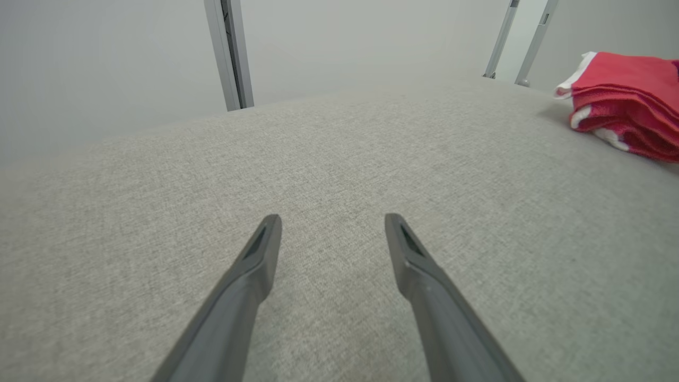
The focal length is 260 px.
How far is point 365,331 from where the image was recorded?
0.10 meters

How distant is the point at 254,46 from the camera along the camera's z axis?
52.9 centimetres

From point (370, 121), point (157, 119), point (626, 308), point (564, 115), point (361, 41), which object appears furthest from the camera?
point (361, 41)

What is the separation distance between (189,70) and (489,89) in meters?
0.53

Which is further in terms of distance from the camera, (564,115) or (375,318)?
(564,115)

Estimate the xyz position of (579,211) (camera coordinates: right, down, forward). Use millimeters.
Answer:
(161, 5, 168)

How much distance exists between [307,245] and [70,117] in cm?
53.8

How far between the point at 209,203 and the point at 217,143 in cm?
8.3

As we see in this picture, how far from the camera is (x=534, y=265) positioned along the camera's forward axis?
13.0 cm

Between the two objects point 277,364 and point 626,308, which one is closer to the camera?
point 277,364

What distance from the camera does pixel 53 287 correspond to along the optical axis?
0.344 ft

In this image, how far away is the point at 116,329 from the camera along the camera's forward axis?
0.307 feet

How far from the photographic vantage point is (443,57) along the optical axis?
854 millimetres

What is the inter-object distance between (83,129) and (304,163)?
488 millimetres

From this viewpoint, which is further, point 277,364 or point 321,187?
point 321,187

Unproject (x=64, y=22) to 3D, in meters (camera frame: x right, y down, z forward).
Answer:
(-0.401, -0.265, 0.346)

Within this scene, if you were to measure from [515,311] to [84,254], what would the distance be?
0.20 metres

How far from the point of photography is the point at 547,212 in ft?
0.53

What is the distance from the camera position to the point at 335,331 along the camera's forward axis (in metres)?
0.10

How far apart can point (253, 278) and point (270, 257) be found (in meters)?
0.01

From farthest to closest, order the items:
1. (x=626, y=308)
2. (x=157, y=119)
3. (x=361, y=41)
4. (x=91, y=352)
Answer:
1. (x=361, y=41)
2. (x=157, y=119)
3. (x=626, y=308)
4. (x=91, y=352)

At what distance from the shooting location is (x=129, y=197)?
0.500 ft

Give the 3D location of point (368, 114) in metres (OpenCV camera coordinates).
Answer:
(0.031, -0.093, 0.272)
